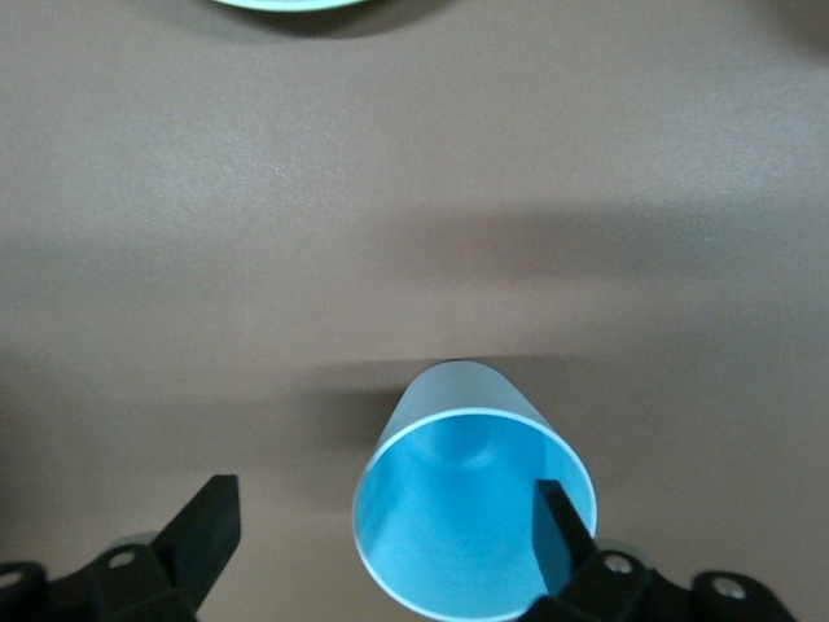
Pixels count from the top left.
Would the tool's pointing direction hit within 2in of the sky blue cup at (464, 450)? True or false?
True
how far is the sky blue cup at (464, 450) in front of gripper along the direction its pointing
77mm
